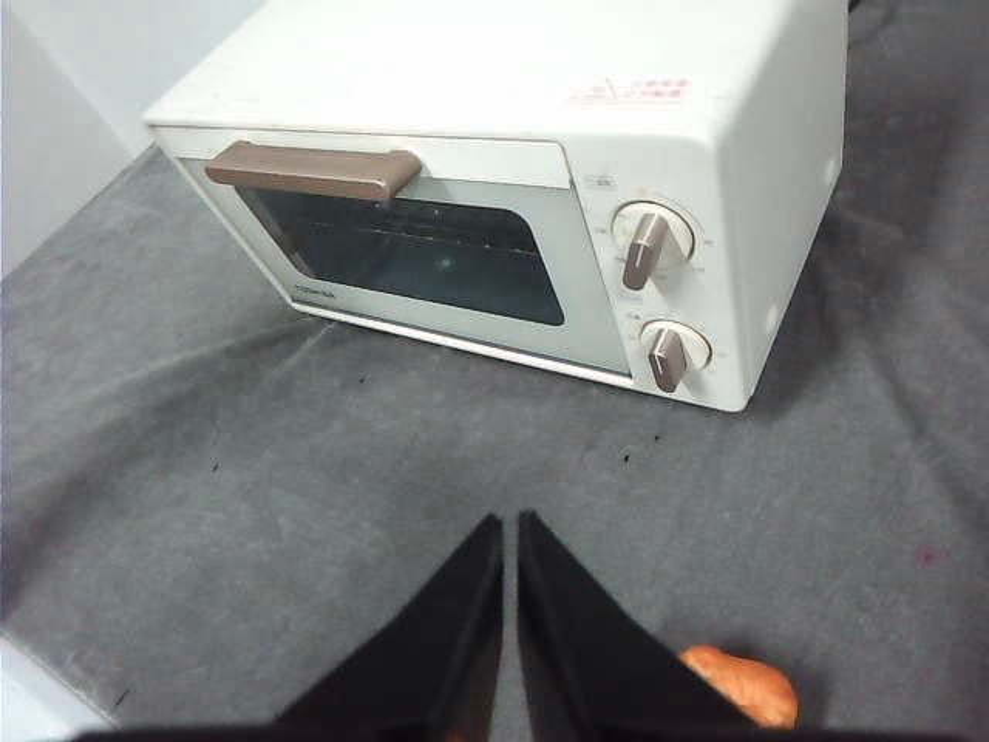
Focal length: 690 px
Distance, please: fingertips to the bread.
226 millimeters.
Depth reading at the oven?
316 millimeters.
